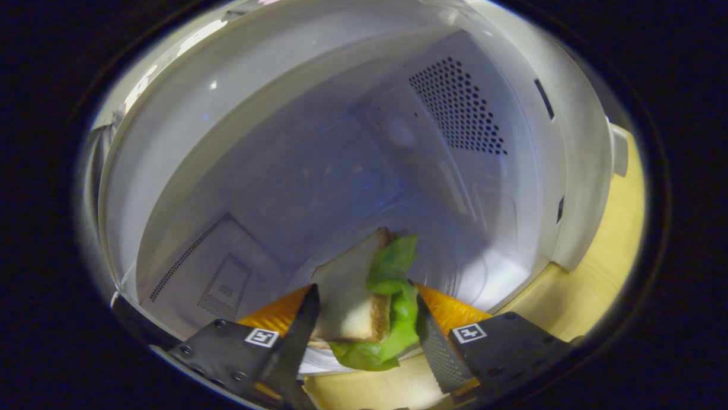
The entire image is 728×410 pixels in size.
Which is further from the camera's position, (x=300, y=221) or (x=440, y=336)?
(x=300, y=221)

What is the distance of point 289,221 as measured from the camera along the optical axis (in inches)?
11.75

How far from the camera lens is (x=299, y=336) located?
0.07m

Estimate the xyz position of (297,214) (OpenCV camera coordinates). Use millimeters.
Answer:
(-109, 18, 297)

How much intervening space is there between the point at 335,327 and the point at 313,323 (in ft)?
0.05

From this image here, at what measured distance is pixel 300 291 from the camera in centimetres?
11.7

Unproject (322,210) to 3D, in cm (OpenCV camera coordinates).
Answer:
(-6.7, 1.0, 30.4)

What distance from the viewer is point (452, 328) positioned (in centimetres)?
6.3

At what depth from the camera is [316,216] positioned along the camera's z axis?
305mm

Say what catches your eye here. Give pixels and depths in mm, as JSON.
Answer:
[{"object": "sandwich", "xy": [349, 305], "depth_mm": 105}]

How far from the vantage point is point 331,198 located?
300 millimetres

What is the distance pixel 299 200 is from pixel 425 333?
0.27 m

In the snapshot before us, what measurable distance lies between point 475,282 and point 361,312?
0.338ft

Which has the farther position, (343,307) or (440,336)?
(343,307)

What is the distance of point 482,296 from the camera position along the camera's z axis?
0.11m

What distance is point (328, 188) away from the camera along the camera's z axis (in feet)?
0.95

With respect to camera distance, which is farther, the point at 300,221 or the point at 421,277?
the point at 300,221

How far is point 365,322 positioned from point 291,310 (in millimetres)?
43
